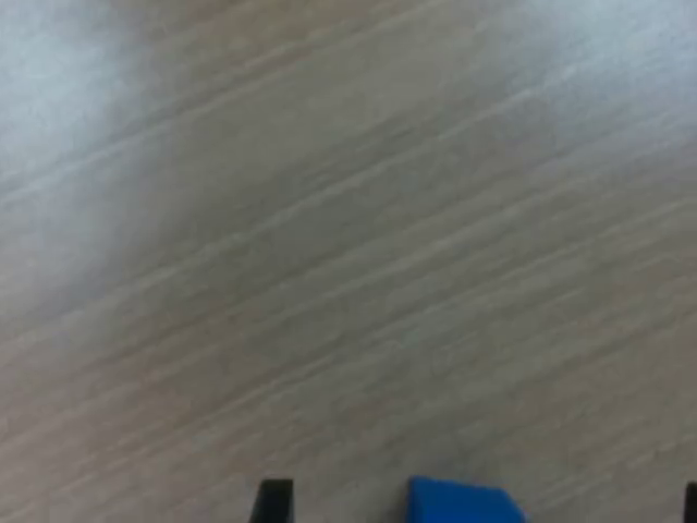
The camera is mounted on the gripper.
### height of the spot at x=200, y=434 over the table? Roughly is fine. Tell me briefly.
Its height is 0.00m.

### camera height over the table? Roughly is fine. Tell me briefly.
It's 0.18m up.

